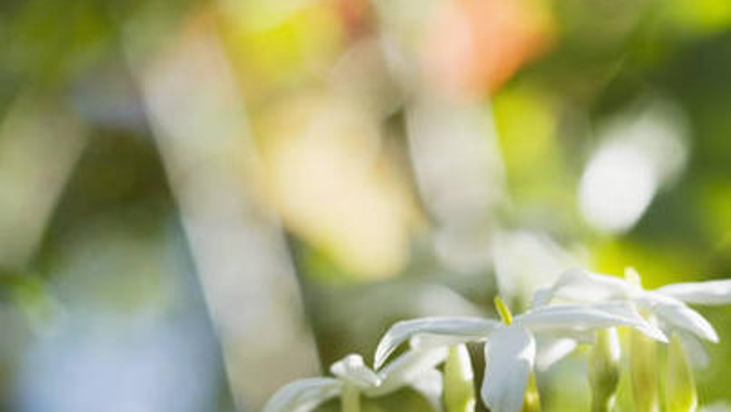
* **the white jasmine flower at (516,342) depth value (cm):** 28.6
